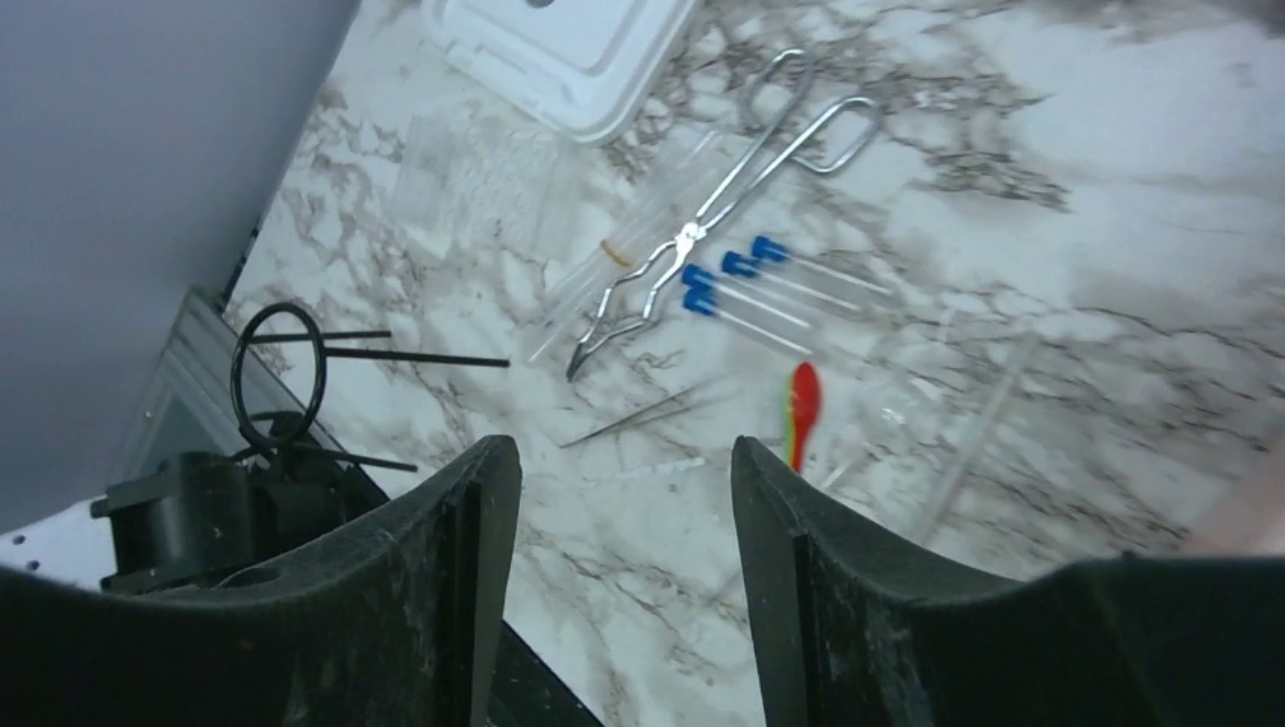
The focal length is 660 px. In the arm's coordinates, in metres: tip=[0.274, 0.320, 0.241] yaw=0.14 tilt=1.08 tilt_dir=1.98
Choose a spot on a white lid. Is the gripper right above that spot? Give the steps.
White lid: pixel (569, 56)
Where the gripper would land: (828, 455)
Gap right in the picture ~ -0.148 m
Gap up in the picture ~ 0.259 m
Picture right, in the arm's axes = (cos(yaw), sin(yaw)) = (cos(0.14), sin(0.14)) = (0.990, 0.140)
Picture up, in the arm's axes = (-sin(yaw), cos(yaw)) = (-0.140, 0.990)
Move = gap right * picture right + gap up * picture up = -0.148 * (0.990, 0.140) + 0.259 * (-0.140, 0.990) = (-0.183, 0.236) m
Target = tip + move = (0.274, 0.320) + (-0.183, 0.236) = (0.091, 0.556) m
Length of the move = sqrt((-0.183)**2 + 0.236**2) = 0.299 m
Lined up (within 0.02 m)? 0.299 >= 0.02, so no
